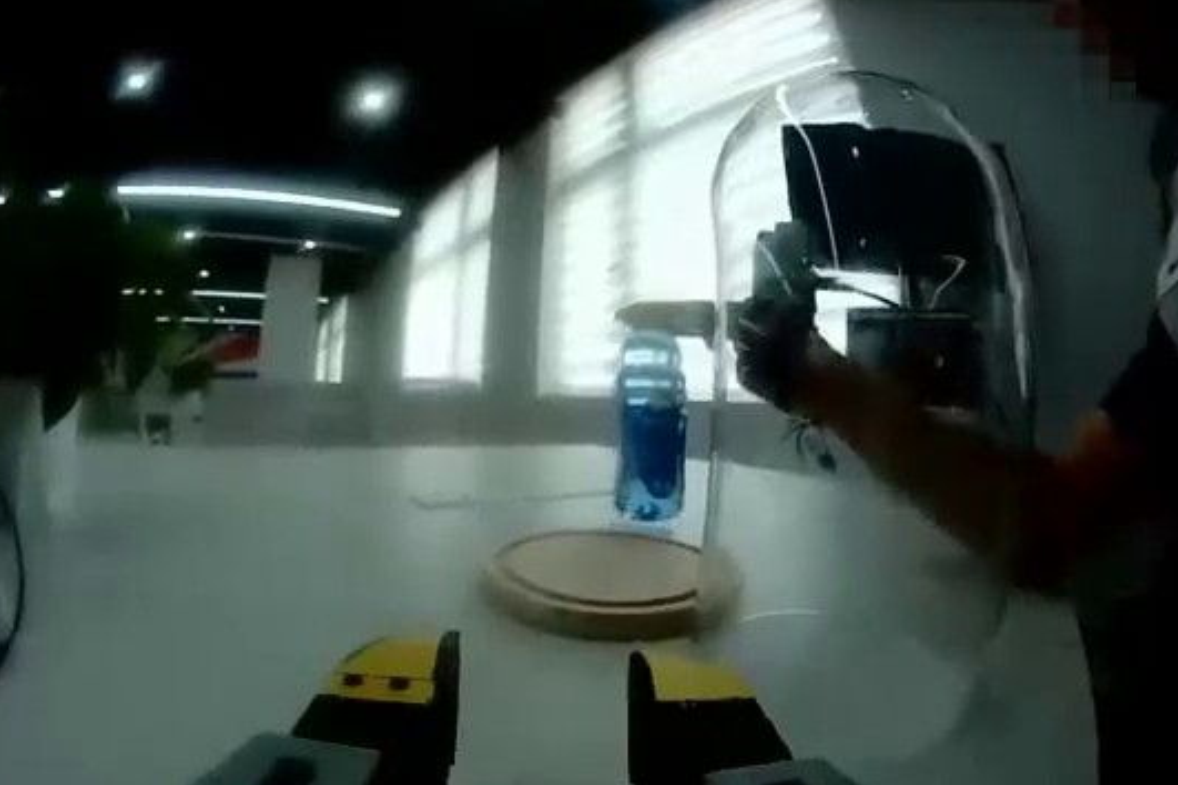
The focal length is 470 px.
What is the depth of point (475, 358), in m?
3.199
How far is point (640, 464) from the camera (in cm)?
45.9
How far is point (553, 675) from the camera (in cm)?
19.4
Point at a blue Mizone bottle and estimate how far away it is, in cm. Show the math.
Location: (651, 433)
Edges: (620, 426), (686, 426)
Size in pixels = 686 - 620 = 66 px
Physical size ≈ 6.6 cm
Depth = focal length · physical size / size in pixels = 470 · 6.6 / 66 = 47.0 cm
